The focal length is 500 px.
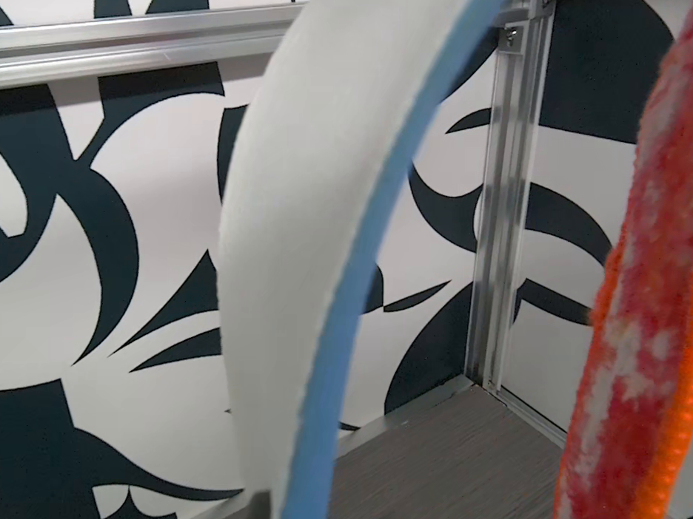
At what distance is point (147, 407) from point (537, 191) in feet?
1.496

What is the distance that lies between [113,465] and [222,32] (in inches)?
13.84

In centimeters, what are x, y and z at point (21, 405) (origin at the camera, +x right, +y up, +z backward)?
(-25.3, -10.6, -35.5)

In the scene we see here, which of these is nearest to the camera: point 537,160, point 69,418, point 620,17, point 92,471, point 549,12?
point 69,418

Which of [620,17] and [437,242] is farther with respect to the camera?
[437,242]

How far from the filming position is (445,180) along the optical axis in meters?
0.559

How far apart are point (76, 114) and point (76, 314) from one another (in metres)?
0.144

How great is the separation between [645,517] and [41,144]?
1.163 feet

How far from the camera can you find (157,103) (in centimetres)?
34.7

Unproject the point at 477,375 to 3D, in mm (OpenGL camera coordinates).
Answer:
(164, -141, -685)

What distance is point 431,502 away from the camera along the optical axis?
498 millimetres

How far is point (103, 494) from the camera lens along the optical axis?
42.0 cm

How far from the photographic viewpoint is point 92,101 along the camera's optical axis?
1.046ft

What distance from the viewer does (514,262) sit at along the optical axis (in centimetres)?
62.7

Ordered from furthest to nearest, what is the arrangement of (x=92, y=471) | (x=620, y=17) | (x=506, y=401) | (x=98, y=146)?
(x=506, y=401)
(x=620, y=17)
(x=92, y=471)
(x=98, y=146)

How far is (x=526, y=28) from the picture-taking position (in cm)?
50.7

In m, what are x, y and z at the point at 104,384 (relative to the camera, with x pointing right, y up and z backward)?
(-0.203, -0.097, -0.392)

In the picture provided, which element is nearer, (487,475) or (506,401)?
(487,475)

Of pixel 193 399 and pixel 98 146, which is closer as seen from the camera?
pixel 98 146

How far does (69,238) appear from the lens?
1.115ft

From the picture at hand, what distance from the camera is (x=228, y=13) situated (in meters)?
0.324

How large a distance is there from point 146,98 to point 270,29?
0.332ft

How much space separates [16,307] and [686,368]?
0.377m
